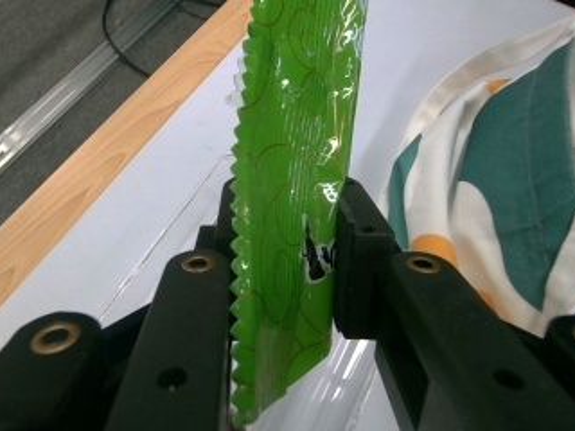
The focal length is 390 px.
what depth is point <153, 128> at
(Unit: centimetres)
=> I'd say 39.2 centimetres.
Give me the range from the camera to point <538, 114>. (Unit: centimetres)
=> 26.3 centimetres or so.
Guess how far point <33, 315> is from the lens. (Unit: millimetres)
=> Looks like 289 millimetres.
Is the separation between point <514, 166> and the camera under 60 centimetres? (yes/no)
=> Yes.
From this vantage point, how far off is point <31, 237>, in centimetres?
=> The camera is 33.3 centimetres from point <31, 237>.
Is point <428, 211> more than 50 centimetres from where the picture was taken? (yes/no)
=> No.
